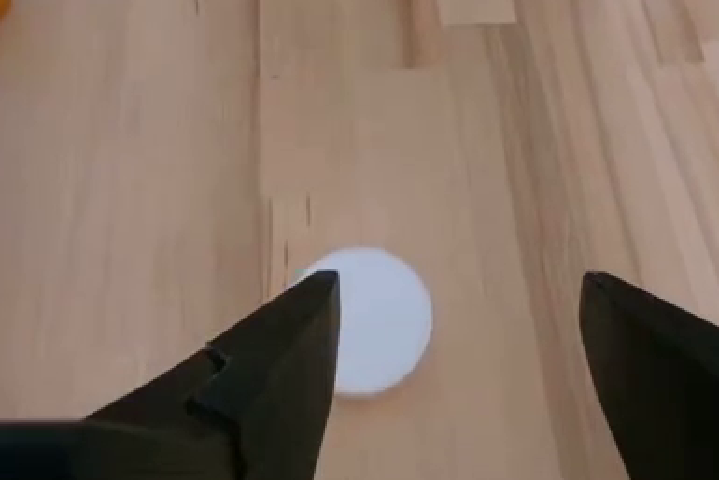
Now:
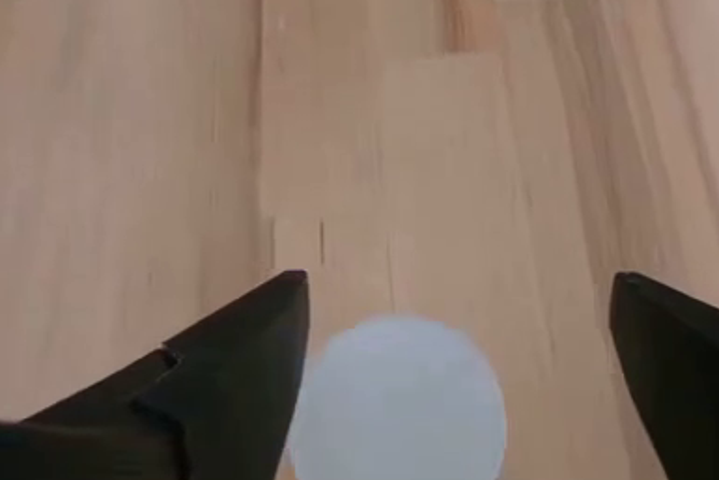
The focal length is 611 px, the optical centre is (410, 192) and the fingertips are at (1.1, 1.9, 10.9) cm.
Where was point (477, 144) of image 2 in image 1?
[429, 140]
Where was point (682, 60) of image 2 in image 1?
[592, 72]
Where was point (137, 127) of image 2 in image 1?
[162, 133]
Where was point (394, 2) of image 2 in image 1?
[364, 28]
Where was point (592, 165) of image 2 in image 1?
[520, 158]
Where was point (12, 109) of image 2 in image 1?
[64, 121]
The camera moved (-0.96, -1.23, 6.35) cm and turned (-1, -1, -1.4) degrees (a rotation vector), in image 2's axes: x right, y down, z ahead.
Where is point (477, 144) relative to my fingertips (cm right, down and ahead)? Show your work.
Same point in image 1: (429, 140)
Lens distortion: small
Without the rotation = (429, 140) rotated by (1, 1, 1.4) degrees = (441, 130)
Disparity in x = 441 - 477 = -36 px
Pixels from centre = 441 - 410 = 31 px
Depth = (focal length * move right - pixels from centre * move ahead) / disparity = (611 * (-0.96) - 31 * 6.35) / (-36) = (-586.56 - 196.85) / (-36) = -783.41 / (-36) = 21.8 cm
Right of the camera = (x - centre x) * depth / focal length = (477 - 410) * 21.8 / 611 = 2.4 cm
Down from the camera = (y - centre y) * depth / focal length = (144 - 192) * 21.8 / 611 = -1.7 cm
Offset = (right, down, depth) - fingertips = (2.4, -1.7, 21.8) - (1.1, 1.9, 10.9) = (1.3, -3.6, 10.9) cm
If I closed now, would that point be between the fingertips? no
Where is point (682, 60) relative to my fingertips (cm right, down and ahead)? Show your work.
Same point in image 1: (592, 72)
Lens distortion: small
Without the rotation = (592, 72) rotated by (1, 1, 1.4) degrees = (607, 65)
Disparity in x = 607 - 682 = -75 px
Pixels from centre = 607 - 410 = 197 px
Depth = (focal length * move right - pixels from centre * move ahead) / disparity = (611 * (-0.96) - 197 * 6.35) / (-75) = (-586.56 - 1250.95) / (-75) = -1837.51 / (-75) = 24.5 cm
Right of the camera = (x - centre x) * depth / focal length = (682 - 410) * 24.5 / 611 = 10.9 cm
Down from the camera = (y - centre y) * depth / focal length = (60 - 192) * 24.5 / 611 = -5.3 cm
Offset = (right, down, depth) - fingertips = (10.9, -5.3, 24.5) - (1.1, 1.9, 10.9) = (9.8, -7.2, 13.6) cm
If I closed now, would that point be between the fingertips? no
